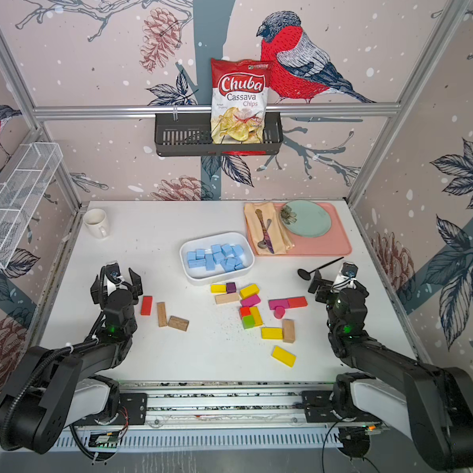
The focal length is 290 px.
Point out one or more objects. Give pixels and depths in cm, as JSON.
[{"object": "red block", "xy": [295, 301], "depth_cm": 92.2}, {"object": "wooden block", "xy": [288, 325], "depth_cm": 86.8}, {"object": "green block", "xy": [248, 320], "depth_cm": 88.6}, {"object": "green ceramic plate", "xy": [306, 219], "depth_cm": 115.0}, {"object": "white ceramic mug", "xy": [94, 219], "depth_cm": 107.5}, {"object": "Chuba cassava chips bag", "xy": [238, 107], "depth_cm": 86.4}]
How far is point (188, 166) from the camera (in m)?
1.139
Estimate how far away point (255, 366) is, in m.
0.821
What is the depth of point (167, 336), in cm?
87.4
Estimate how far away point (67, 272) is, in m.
1.024
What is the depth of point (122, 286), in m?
0.743
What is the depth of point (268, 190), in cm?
123.6
